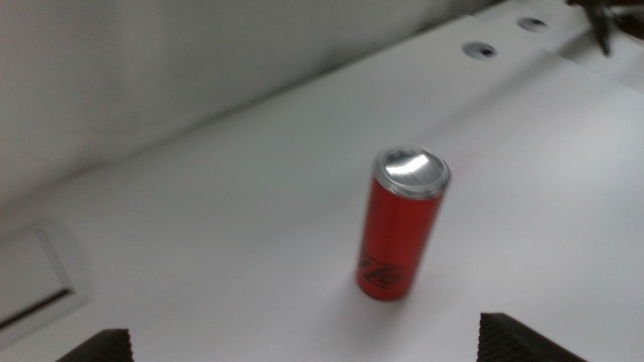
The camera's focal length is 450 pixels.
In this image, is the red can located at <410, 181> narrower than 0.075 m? Yes.
